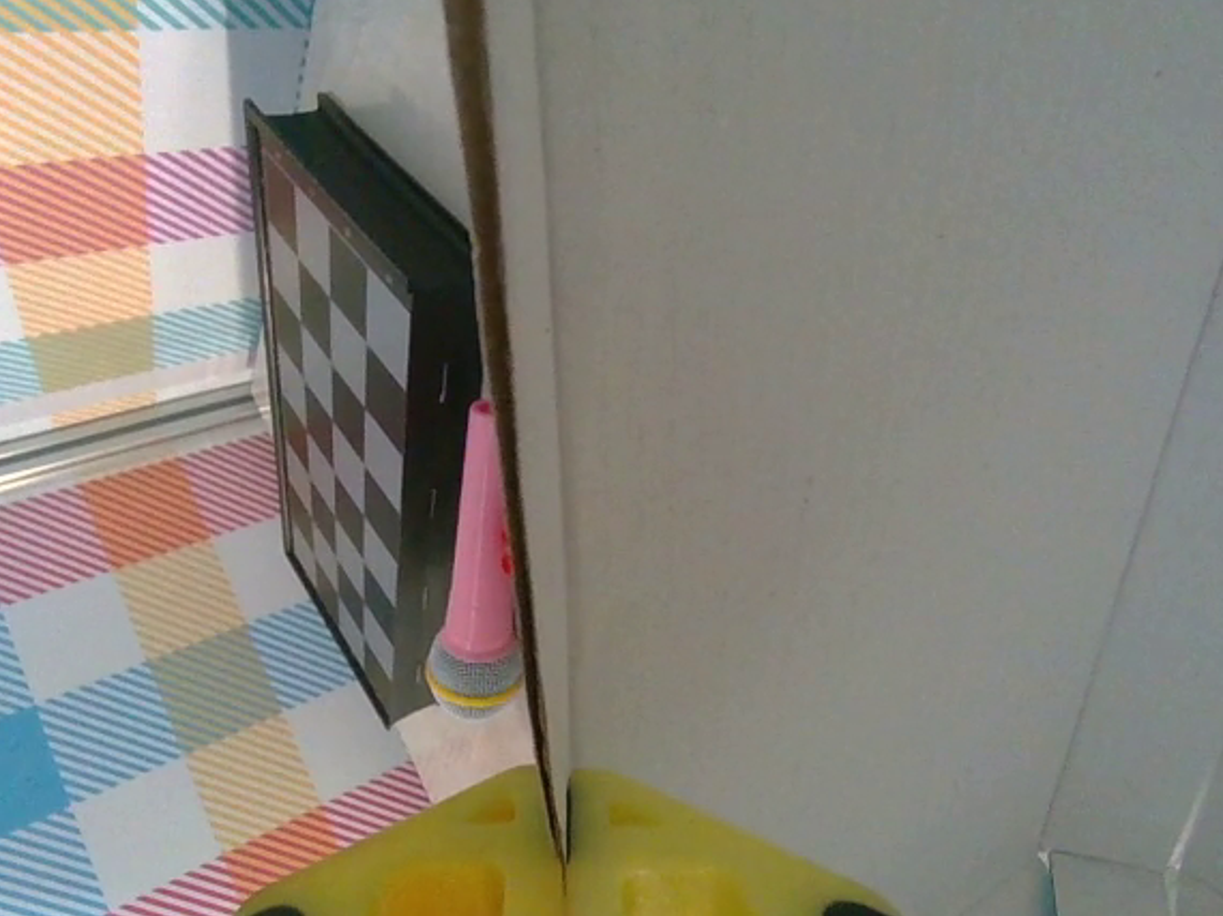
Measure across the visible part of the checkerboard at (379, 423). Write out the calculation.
Actual size ≈ 35.7 cm
Opposite edges: (354, 129), (405, 710)
Apparent size = √((405 − 354)² + (710 − 129)²) = 583 px
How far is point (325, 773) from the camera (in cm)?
74.3
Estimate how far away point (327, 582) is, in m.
0.592
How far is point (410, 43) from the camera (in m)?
0.358
